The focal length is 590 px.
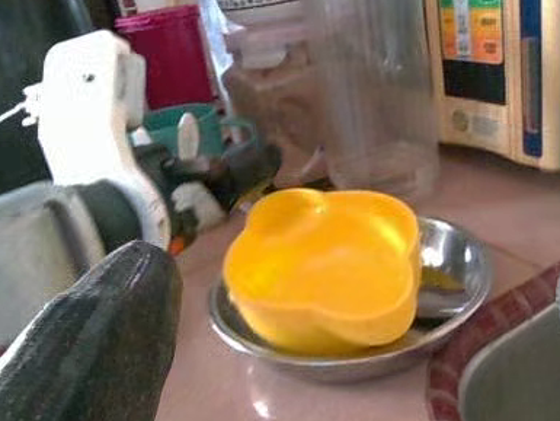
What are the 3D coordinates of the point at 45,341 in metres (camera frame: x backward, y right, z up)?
(-0.069, -0.027, -0.015)

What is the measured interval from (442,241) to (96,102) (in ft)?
0.693

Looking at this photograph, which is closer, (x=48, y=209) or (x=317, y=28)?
(x=48, y=209)

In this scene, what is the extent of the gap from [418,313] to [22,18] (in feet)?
1.232

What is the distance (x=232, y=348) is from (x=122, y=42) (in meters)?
0.180

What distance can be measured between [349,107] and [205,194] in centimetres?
17.2

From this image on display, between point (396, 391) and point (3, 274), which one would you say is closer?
point (3, 274)

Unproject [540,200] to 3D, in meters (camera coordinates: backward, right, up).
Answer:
(-0.434, 0.200, 0.008)

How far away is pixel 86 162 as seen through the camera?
29.5cm

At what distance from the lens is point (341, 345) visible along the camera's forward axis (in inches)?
10.91

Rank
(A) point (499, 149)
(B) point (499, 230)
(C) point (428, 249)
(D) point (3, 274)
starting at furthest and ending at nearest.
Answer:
1. (A) point (499, 149)
2. (B) point (499, 230)
3. (C) point (428, 249)
4. (D) point (3, 274)

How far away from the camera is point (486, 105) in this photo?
46.4cm

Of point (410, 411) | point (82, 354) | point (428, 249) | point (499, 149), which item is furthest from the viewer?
point (499, 149)

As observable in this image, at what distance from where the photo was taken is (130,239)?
11.30 inches

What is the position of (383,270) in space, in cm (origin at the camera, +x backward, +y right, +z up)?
(-32.3, 5.8, -3.3)

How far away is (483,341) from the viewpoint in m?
0.319

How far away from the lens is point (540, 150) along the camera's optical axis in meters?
0.432

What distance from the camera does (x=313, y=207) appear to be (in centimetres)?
36.8

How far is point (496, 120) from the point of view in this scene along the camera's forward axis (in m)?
0.460

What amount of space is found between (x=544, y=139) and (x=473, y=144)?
7.8cm

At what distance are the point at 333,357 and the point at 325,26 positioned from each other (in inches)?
10.36

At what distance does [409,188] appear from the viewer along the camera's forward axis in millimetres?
462

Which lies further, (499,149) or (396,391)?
(499,149)
